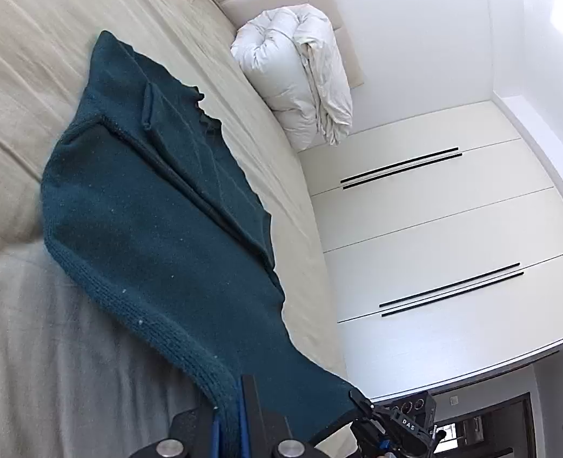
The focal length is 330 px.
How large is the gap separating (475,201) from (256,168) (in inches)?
75.53

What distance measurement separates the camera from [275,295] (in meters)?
0.565

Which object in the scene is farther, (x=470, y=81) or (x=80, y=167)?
(x=470, y=81)

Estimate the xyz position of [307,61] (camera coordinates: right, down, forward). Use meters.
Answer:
(0.139, -0.730, 1.318)

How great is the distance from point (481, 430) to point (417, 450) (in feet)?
15.828

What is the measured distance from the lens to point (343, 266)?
2244 mm

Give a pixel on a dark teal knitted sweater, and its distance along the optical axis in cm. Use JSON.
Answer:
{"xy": [149, 226], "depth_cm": 29.8}

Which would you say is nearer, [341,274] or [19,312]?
[19,312]

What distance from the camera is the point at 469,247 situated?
195.9cm

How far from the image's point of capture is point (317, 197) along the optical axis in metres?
2.616

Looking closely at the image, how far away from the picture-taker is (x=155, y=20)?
55.7 cm

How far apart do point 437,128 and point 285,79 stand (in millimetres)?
1756

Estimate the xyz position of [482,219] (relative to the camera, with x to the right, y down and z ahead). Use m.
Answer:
(1.400, -0.139, 2.011)

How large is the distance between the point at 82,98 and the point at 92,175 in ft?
0.303

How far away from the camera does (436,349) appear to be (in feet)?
5.717

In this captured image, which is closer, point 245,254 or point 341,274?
point 245,254

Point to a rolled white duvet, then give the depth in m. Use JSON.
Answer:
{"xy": [294, 68], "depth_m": 1.333}

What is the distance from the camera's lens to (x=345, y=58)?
2097mm

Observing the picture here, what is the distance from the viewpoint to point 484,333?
1.666 metres
